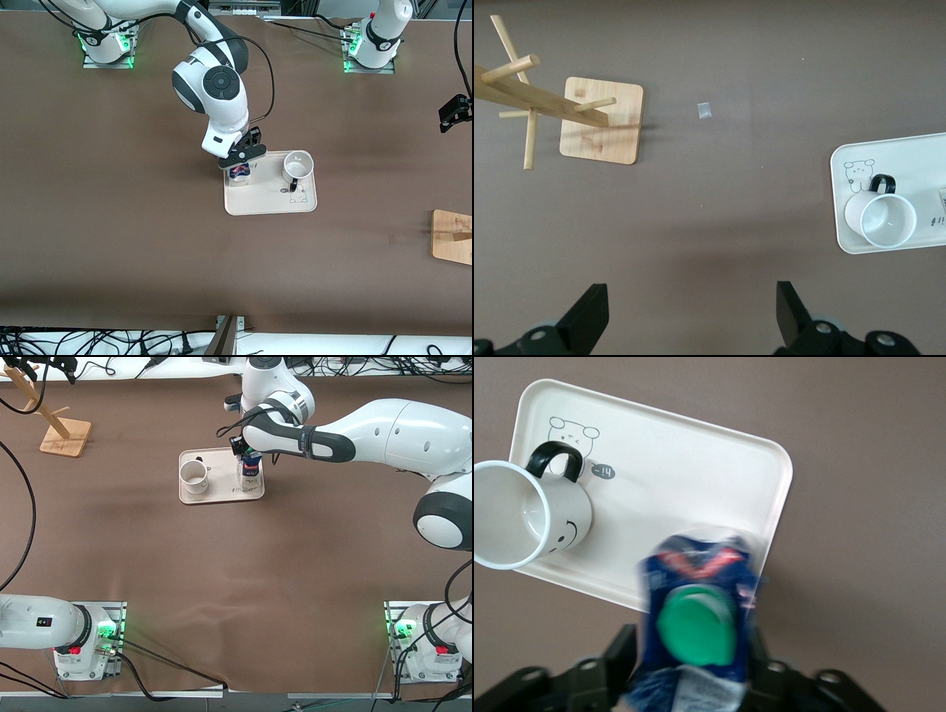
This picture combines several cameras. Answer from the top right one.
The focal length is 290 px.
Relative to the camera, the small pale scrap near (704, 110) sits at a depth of 57.3 cm.
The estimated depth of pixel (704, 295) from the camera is 59.4 cm.
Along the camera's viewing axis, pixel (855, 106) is 55.6 cm out.
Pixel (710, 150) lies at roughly 57.7 cm from the camera.
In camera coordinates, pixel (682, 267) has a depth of 59.3 cm.
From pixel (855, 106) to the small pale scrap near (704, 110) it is 29.6 cm.
